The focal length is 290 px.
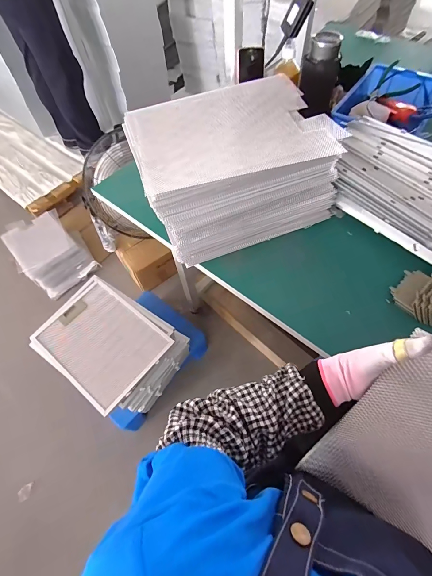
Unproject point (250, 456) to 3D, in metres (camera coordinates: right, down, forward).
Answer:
(0.043, 0.210, 0.365)

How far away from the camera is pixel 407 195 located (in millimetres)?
563

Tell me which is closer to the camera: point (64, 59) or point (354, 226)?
point (354, 226)

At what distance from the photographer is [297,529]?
0.765 ft

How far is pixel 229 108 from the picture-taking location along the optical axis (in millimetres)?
569

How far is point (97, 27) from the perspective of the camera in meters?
1.327

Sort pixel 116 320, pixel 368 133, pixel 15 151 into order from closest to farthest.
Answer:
pixel 368 133 → pixel 116 320 → pixel 15 151

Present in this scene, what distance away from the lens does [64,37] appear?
4.110ft

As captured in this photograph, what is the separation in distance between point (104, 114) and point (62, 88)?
408 mm

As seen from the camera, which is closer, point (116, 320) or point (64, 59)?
point (116, 320)

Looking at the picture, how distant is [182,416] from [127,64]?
5.637 ft

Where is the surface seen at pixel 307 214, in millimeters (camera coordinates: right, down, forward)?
(197, -159, 633)

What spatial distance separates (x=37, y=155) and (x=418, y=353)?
2.114 meters

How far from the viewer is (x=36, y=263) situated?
1.343 m

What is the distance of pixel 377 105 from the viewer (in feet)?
2.402

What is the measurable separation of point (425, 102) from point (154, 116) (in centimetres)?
73.3

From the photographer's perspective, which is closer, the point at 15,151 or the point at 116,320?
the point at 116,320

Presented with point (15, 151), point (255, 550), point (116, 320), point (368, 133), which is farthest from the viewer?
point (15, 151)

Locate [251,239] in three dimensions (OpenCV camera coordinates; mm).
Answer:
(76, -106, 632)

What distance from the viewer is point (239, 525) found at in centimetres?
20.3

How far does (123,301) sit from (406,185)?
78.5 cm

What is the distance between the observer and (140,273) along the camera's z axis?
1.363 m

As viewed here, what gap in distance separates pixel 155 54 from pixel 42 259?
3.878 ft
